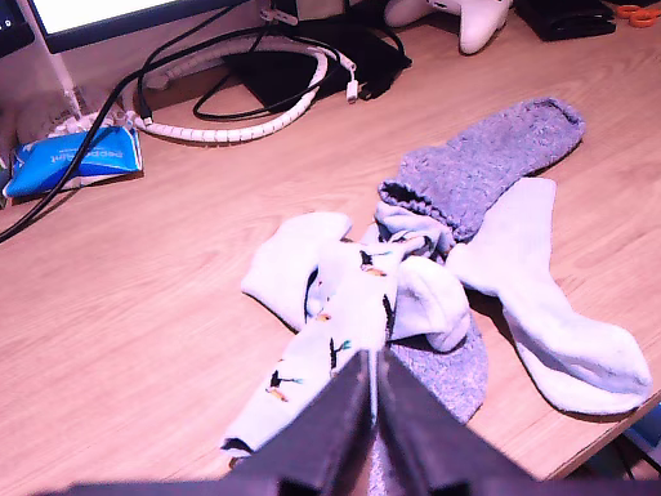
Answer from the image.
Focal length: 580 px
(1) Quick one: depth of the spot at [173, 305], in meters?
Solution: 0.433 m
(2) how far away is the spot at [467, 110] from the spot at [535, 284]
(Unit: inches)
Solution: 10.4 in
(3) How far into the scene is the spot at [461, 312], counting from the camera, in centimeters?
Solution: 34.2 cm
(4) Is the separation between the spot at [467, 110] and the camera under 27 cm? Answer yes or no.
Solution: no
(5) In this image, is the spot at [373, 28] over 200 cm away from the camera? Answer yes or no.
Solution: no
